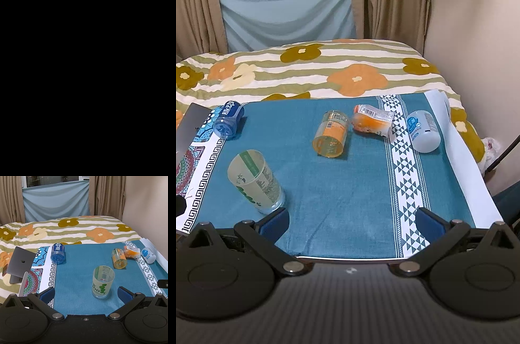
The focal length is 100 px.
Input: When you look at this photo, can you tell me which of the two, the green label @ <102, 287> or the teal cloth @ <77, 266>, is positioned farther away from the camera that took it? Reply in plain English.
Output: The teal cloth, it's more distant.
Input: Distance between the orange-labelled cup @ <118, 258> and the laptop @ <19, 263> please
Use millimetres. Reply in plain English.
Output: They're about 657mm apart.
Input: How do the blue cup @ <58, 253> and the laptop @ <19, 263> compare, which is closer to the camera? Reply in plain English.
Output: Closer: the blue cup
